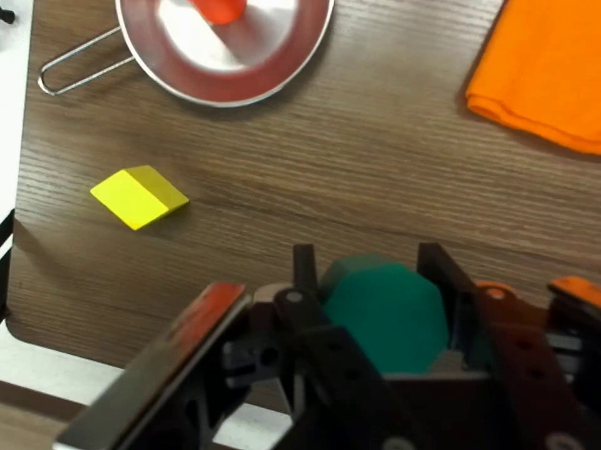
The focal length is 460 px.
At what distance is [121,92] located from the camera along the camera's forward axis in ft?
1.068

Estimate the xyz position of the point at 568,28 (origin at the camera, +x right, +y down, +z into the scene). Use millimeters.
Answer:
(158, -116, 275)

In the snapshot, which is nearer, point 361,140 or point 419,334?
point 419,334

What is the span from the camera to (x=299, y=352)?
0.102 meters

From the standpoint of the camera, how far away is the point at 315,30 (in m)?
0.290

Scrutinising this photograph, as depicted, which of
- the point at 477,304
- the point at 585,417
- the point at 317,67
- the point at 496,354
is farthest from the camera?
the point at 317,67

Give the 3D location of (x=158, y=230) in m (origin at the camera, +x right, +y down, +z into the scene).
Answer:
(-0.107, 0.004, 0.345)

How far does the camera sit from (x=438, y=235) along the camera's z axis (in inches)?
12.76

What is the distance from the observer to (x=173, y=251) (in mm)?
348

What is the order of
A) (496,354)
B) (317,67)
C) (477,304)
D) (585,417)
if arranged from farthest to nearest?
(317,67)
(477,304)
(496,354)
(585,417)

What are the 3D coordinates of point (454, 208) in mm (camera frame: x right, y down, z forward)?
(106, -11, 319)

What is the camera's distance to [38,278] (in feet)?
1.190

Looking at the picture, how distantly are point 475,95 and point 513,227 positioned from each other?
0.094 metres

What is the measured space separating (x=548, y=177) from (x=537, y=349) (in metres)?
0.247

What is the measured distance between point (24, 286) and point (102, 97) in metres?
0.167

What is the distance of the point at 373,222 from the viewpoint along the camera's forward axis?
32.7 cm

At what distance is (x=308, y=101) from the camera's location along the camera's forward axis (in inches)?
12.39

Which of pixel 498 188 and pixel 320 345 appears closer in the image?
pixel 320 345

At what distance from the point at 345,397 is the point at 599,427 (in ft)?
0.132

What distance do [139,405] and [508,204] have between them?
0.951 ft

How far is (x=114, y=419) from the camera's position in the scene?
82mm

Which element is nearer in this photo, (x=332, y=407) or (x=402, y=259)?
(x=332, y=407)
